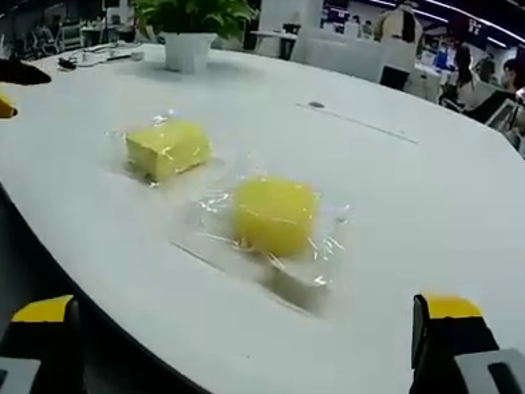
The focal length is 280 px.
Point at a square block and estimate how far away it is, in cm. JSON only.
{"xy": [165, 148], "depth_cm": 31.3}
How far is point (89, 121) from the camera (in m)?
0.463
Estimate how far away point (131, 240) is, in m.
0.242
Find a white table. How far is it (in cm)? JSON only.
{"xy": [446, 208], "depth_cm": 32.5}
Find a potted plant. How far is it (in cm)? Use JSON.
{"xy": [190, 14], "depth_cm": 70.0}
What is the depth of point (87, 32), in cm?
448.7
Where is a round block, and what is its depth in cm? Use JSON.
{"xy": [275, 212], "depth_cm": 24.1}
